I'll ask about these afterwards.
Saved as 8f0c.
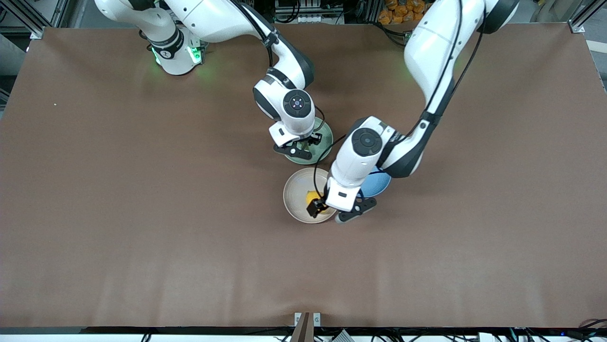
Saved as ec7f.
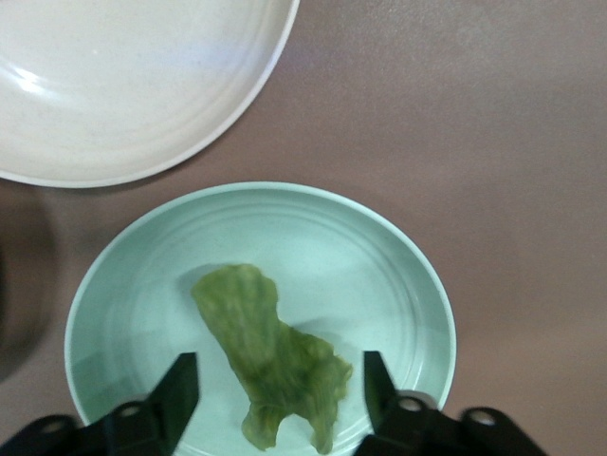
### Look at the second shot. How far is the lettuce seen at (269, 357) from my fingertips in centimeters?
3.3

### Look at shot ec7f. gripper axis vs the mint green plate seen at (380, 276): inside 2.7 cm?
No.

